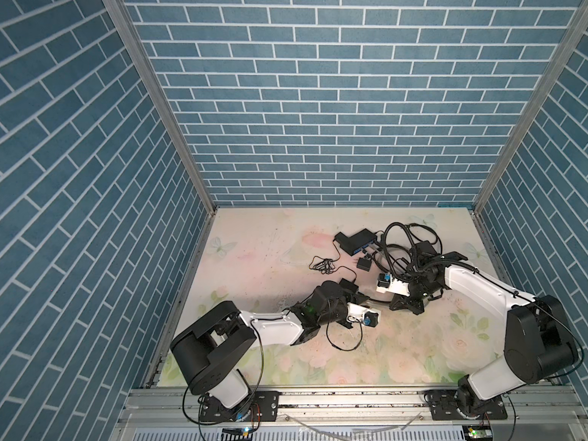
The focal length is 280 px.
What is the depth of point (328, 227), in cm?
117.2
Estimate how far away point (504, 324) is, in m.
0.481
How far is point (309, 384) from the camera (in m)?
0.795
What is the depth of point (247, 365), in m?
0.824
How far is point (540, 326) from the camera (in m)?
0.507
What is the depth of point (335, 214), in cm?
122.9
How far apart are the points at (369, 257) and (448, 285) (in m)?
0.431
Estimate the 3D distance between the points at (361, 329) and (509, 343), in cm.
32.0
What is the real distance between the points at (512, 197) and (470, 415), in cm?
75.7
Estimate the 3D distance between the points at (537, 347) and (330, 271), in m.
0.673
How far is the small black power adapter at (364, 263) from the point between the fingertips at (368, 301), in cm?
21.3
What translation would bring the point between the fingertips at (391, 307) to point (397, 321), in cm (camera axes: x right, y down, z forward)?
3.2, 6.1, 5.8
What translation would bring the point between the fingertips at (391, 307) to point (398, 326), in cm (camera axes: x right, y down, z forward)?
3.4, 7.4, 4.8
